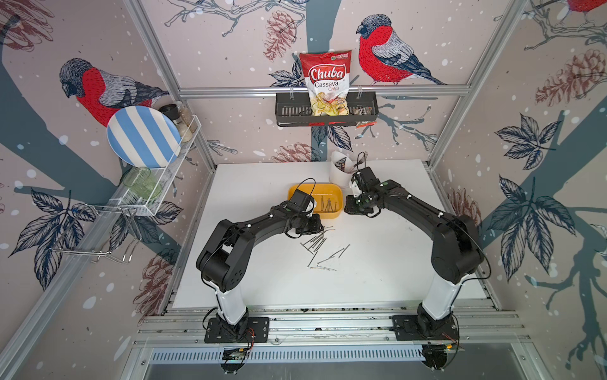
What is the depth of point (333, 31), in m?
0.82
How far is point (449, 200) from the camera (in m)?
1.13
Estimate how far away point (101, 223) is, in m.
0.59
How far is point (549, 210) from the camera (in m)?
0.66
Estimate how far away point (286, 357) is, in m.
0.71
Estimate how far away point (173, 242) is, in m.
0.95
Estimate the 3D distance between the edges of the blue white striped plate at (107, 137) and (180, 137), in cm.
19.7
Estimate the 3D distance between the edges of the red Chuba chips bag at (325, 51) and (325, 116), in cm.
22.0
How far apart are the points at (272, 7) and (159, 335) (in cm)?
114.1
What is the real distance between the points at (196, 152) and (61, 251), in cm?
68.9
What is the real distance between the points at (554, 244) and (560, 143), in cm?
28.3
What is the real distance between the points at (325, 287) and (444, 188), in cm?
79.6
